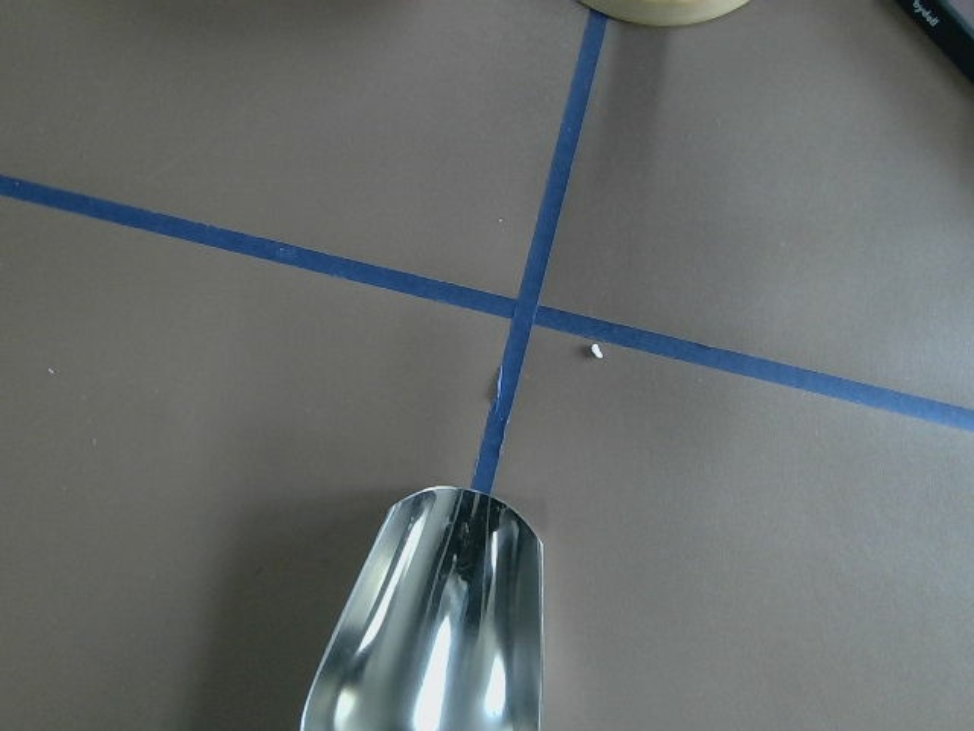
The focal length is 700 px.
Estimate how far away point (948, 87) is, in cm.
35.3
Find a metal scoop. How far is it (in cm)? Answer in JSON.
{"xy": [434, 648], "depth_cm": 30.5}
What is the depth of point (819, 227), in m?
0.35
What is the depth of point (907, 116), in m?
0.35
